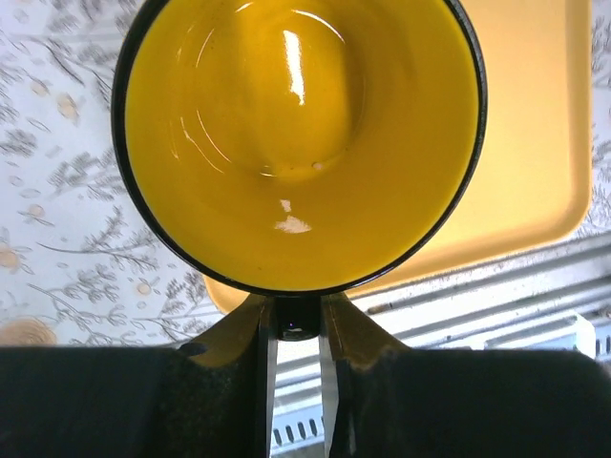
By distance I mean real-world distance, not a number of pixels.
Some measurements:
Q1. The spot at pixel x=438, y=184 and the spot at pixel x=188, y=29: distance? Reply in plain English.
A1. I'd say 8.1 cm.

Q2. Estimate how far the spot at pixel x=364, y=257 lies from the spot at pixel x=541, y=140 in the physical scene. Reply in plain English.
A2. The distance is about 25.2 cm.

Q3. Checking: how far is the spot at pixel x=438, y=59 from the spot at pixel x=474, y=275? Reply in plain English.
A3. roughly 25.5 cm

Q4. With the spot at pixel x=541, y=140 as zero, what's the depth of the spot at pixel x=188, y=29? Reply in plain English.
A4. Estimated -18.7 cm.

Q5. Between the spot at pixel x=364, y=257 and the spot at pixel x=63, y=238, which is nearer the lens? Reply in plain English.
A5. Going with the spot at pixel x=364, y=257.

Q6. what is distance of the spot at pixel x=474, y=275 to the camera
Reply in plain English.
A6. 31.1 cm or so.

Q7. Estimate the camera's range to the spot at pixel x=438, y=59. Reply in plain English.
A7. It's roughly 9.4 cm from the lens.

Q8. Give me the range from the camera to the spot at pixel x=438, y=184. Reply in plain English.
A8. About 10.5 cm from the camera.

